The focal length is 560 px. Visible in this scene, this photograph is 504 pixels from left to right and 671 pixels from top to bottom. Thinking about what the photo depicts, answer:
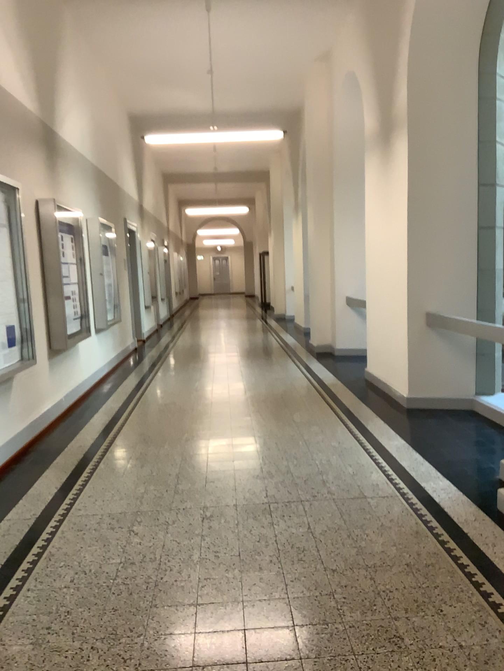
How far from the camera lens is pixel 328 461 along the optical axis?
4.10m

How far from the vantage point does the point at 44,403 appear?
493 cm

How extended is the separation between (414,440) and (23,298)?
335cm

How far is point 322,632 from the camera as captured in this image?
222cm

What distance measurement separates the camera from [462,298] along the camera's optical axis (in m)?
4.80

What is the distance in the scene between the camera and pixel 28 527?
3217mm

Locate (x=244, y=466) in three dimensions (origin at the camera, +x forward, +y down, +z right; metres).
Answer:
(4.07, 0.96, -0.06)

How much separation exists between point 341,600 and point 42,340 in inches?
137

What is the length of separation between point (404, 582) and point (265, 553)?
2.27 feet

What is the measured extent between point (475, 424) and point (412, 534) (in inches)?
81.4

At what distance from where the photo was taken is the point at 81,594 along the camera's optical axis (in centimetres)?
253

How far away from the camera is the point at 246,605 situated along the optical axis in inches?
94.9

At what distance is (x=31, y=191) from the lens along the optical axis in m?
4.70

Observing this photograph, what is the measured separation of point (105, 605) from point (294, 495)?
4.66ft

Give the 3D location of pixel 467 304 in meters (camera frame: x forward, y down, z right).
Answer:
(4.78, -0.25, 1.82)

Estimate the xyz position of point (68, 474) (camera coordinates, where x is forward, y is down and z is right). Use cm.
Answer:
(406, 102, -134)

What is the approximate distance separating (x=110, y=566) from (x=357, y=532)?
4.22 ft

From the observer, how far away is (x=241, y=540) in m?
2.98
